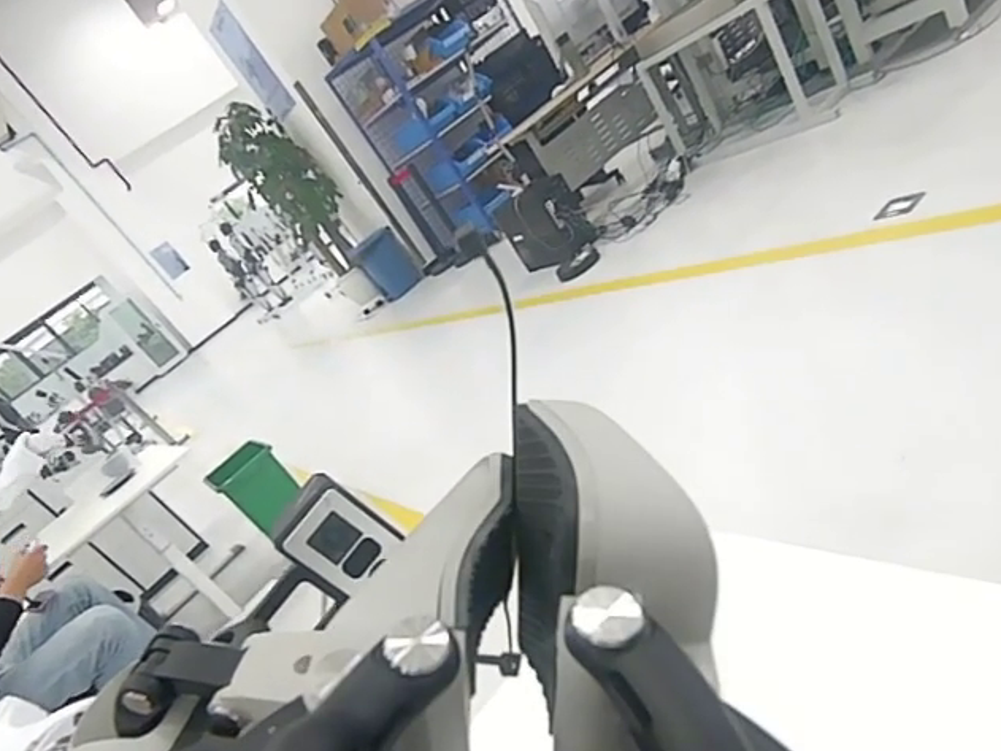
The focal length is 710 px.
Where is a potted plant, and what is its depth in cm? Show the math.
Position in the image: (254, 150)
Endpoints: (222, 116), (350, 244)
Apparent size = √((350 − 222)² + (244 − 116)²) = 181 px
Physical size ≈ 123.6 cm
Distance from the camera = focal length × physical size ÷ apparent size = 710 × 123.6 ÷ 181 = 484.8 cm
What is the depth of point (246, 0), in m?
4.51
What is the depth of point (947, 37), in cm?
311.4
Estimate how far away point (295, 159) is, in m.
5.06
